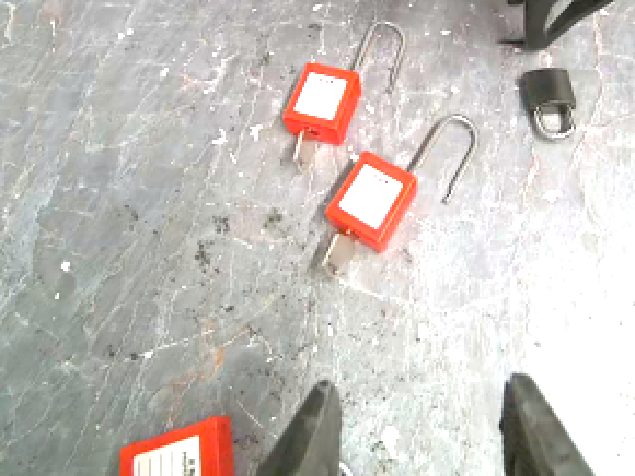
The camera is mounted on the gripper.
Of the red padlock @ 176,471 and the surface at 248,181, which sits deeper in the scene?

I think the surface at 248,181.

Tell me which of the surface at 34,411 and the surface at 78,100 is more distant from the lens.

The surface at 78,100 is the more distant one.

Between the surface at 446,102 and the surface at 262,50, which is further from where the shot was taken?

That would be the surface at 262,50.

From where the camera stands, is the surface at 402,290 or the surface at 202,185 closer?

That's the surface at 402,290.

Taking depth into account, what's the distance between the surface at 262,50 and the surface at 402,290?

About 0.200 m.

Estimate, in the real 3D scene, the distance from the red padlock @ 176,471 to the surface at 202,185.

The distance is about 0.150 m.

